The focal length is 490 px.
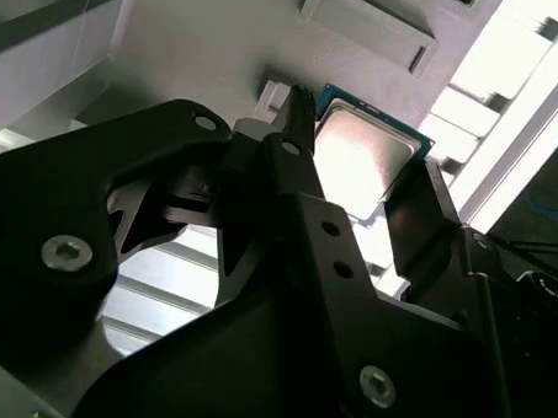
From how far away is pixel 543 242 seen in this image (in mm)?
1289

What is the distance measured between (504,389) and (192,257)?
0.243 metres

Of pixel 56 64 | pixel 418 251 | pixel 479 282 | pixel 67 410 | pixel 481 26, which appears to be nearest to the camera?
pixel 67 410

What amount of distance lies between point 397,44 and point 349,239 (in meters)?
0.141

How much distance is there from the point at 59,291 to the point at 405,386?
4.8 cm

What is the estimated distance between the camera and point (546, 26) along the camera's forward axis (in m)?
0.205

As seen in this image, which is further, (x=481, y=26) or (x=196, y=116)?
(x=481, y=26)

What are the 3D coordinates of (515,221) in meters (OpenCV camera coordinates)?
(0.636, 0.036, 1.264)

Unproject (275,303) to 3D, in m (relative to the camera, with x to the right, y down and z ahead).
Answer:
(0.000, 0.015, 0.081)

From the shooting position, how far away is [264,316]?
0.077 m

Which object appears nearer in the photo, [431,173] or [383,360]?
[383,360]

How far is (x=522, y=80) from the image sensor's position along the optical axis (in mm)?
220

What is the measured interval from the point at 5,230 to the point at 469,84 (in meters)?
0.210

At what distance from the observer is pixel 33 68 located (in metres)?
0.157

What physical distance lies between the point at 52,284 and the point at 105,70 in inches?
7.38

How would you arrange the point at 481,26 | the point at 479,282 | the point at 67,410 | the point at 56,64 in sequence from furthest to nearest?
the point at 481,26
the point at 56,64
the point at 479,282
the point at 67,410

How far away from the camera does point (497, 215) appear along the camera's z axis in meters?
0.261

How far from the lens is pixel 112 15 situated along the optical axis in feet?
0.676

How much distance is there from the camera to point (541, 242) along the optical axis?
1289 millimetres

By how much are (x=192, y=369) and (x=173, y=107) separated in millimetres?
67

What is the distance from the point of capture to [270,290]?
0.273 ft

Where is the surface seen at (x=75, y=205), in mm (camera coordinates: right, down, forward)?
(-31, -1, 78)

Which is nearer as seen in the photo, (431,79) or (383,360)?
(383,360)
